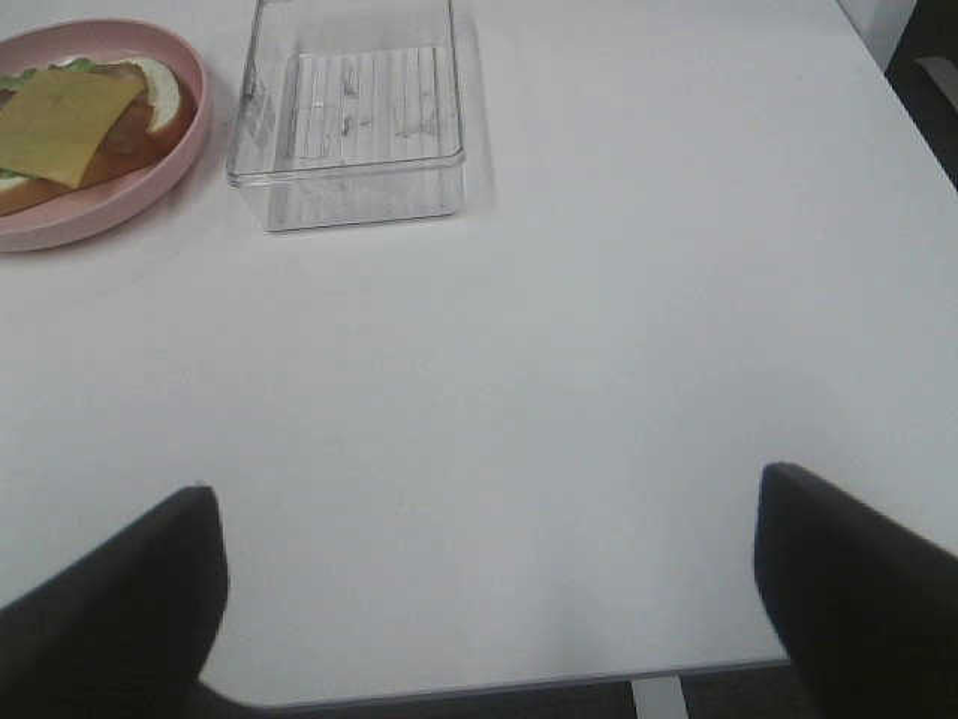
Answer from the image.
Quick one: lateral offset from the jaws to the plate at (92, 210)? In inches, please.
8.4 in to the left
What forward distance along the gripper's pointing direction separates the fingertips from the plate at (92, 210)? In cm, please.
~33.1 cm
